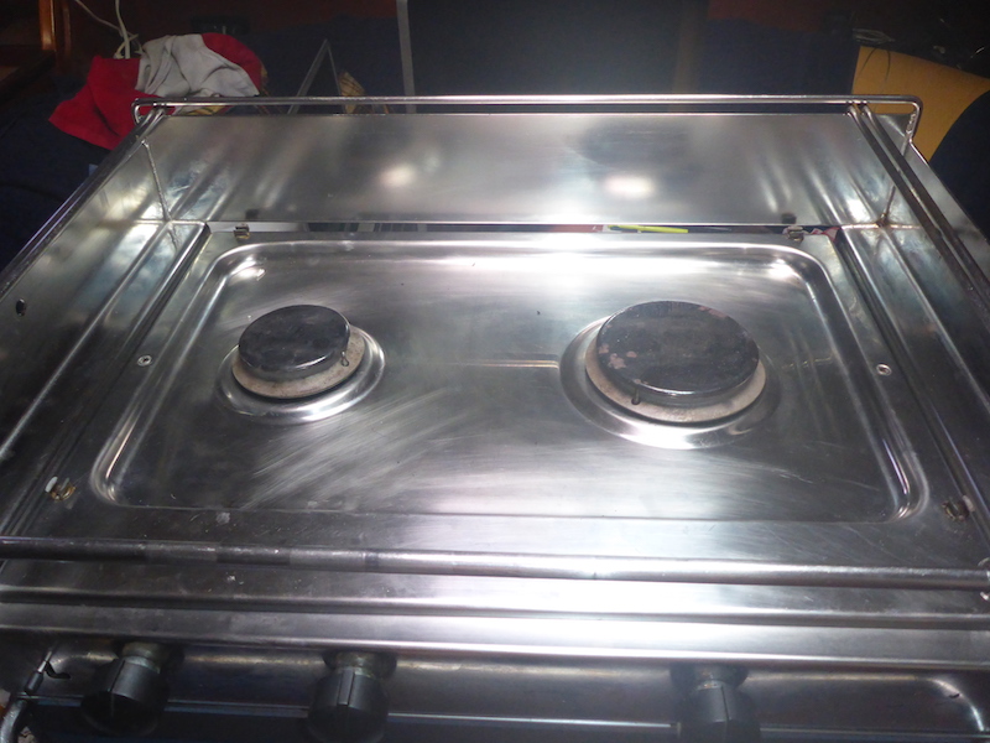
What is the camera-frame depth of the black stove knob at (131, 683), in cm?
34.9
